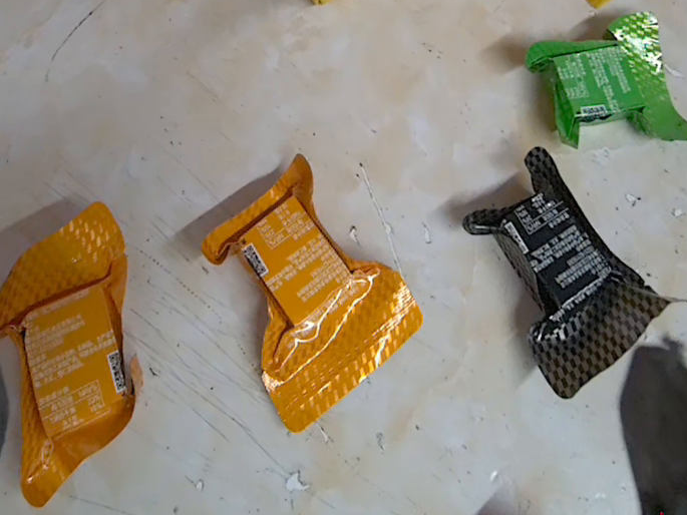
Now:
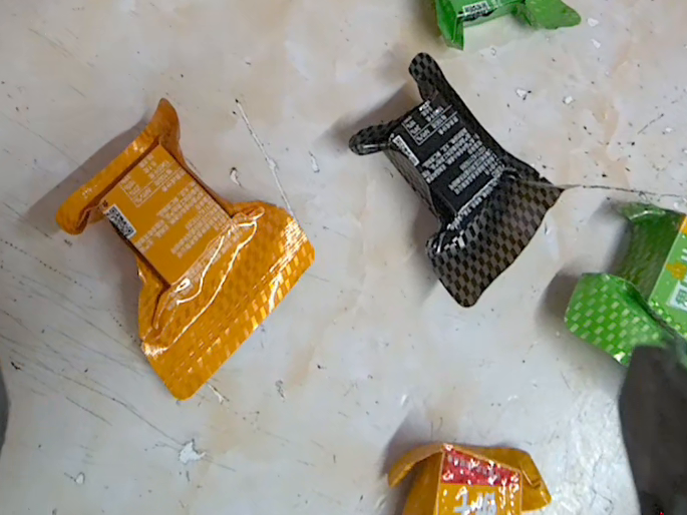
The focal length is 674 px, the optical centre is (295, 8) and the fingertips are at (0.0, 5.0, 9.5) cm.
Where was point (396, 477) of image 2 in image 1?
out of view
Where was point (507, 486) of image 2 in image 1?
out of view
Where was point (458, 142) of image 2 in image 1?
[567, 238]
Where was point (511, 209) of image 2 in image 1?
[615, 312]
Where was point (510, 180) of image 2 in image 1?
[615, 282]
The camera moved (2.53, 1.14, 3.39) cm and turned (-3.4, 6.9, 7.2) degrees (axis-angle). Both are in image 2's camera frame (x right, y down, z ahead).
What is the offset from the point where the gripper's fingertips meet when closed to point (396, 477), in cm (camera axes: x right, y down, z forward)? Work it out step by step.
Same point in image 1: out of view, so can't triangulate
Depth: about 23.6 cm
Right of the camera: about 3.5 cm
Down from the camera: about 15.4 cm
Offset = (right, down, depth) - fingertips = (3.5, 15.4, 23.6) - (0.0, 5.0, 9.5) = (3.5, 10.4, 14.1) cm
If I closed now, would that point be between the fingertips? no
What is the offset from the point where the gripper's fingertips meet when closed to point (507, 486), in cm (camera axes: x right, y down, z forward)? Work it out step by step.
Same point in image 1: out of view, so can't triangulate
Depth: about 23.1 cm
Right of the camera: about 7.3 cm
Down from the camera: about 15.4 cm
Offset = (right, down, depth) - fingertips = (7.3, 15.4, 23.1) - (0.0, 5.0, 9.5) = (7.3, 10.4, 13.6) cm
If I closed now, would that point be between the fingertips? no
